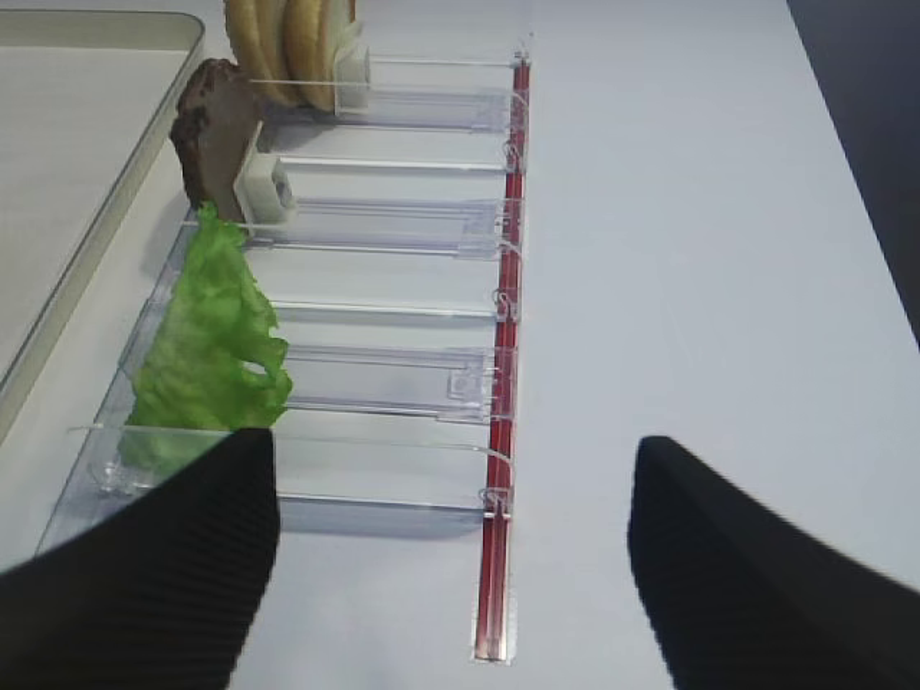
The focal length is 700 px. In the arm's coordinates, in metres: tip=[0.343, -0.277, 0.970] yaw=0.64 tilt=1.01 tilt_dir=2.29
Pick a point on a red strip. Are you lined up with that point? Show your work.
Red strip: at (499, 431)
Spot straight below the gripper: (511, 666)
Gap right in the image ~ -0.001 m
Gap up in the image ~ 0.098 m
Image right, in the arm's axes = (cos(yaw), sin(yaw)) = (cos(0.64), sin(0.64)) = (0.802, 0.597)
Image up, in the arm's axes = (-sin(yaw), cos(yaw)) = (-0.597, 0.802)
Move = gap right * image right + gap up * image up = -0.001 * (0.802, 0.597) + 0.098 * (-0.597, 0.802) = (-0.059, 0.078) m
Goal = tip + move = (0.343, -0.277) + (-0.059, 0.078) = (0.284, -0.199) m
Distance to move = sqrt((-0.059)**2 + 0.078**2) = 0.098 m
Lined up (within 0.02 m)? 0.098 >= 0.02, so no
